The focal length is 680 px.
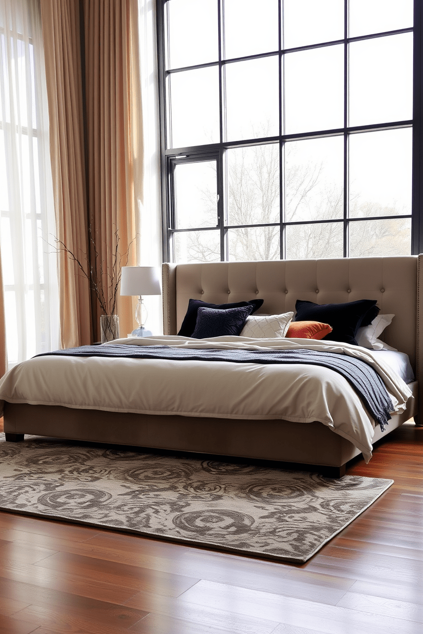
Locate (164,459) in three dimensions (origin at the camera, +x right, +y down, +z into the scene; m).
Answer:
(-0.25, 0.75, 3.60)

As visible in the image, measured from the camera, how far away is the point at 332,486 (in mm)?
3053

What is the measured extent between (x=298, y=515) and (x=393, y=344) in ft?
7.87

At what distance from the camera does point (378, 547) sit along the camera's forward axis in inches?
93.4

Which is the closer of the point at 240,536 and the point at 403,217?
the point at 240,536

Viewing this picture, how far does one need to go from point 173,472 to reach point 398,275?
92.1 inches

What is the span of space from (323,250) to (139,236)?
5.39 ft

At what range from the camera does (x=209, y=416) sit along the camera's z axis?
3.41 meters

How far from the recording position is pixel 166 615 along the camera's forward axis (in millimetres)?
1899

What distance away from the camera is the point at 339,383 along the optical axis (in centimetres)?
323

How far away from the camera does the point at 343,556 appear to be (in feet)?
7.53

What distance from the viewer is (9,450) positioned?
3901 mm

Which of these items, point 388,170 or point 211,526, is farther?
point 388,170

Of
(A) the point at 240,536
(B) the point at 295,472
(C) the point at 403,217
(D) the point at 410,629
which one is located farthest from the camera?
(C) the point at 403,217

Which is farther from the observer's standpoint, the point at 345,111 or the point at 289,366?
the point at 345,111

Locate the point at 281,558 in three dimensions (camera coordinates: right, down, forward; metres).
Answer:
(0.23, 0.81, 2.27)

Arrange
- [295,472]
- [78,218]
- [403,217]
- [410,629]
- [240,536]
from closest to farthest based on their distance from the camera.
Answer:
[410,629], [240,536], [295,472], [403,217], [78,218]

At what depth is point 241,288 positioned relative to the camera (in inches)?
211

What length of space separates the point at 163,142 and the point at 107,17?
1.21 meters

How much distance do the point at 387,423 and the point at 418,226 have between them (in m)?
2.05

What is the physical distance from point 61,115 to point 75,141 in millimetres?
268

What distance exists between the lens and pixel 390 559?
2266 mm

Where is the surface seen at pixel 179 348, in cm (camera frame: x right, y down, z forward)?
(-20, 20, 423)
